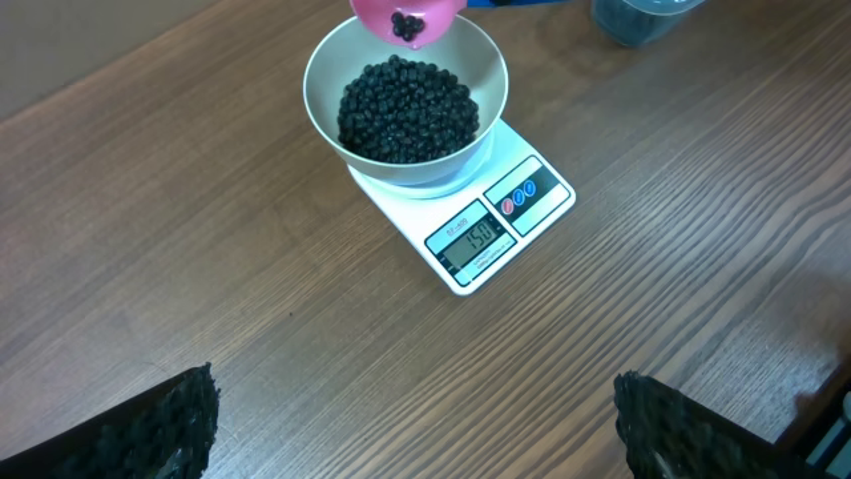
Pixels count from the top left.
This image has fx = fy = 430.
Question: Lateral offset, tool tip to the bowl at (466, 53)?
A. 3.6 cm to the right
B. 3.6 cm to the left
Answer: A. 3.6 cm to the right

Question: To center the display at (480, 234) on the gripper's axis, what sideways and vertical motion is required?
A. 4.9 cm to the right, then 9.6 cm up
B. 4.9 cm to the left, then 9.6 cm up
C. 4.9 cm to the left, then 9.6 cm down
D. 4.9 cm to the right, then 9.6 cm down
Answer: D. 4.9 cm to the right, then 9.6 cm down

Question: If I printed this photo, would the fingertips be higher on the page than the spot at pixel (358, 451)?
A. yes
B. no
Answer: A. yes

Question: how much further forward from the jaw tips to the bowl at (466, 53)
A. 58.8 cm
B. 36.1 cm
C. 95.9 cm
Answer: B. 36.1 cm

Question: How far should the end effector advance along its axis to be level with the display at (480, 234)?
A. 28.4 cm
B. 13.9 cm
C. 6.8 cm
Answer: A. 28.4 cm

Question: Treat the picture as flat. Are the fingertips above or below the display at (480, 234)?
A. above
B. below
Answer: B. below

